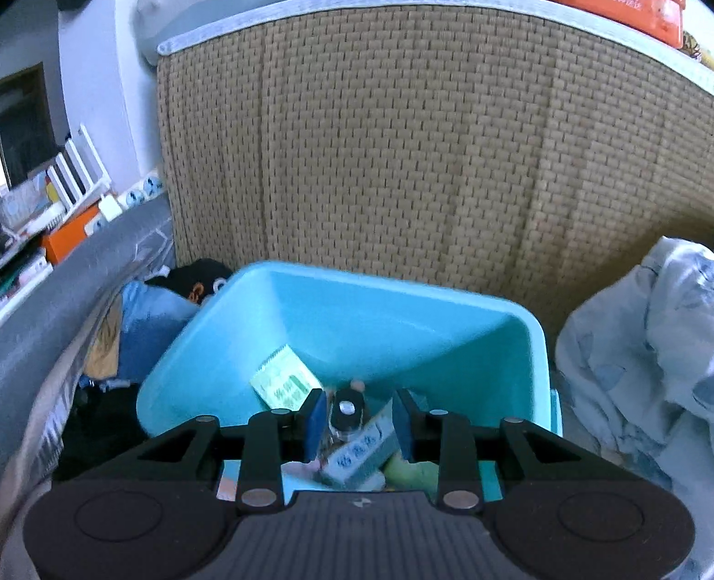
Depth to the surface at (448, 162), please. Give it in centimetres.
Roughly 35.2 cm

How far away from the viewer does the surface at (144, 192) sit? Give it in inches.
Roughly 20.2 in

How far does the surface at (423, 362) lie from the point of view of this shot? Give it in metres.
Roughly 0.293 m

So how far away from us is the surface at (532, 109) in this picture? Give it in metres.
Roughly 0.290 m

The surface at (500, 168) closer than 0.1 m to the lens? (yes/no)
No

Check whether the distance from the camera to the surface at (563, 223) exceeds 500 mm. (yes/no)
No

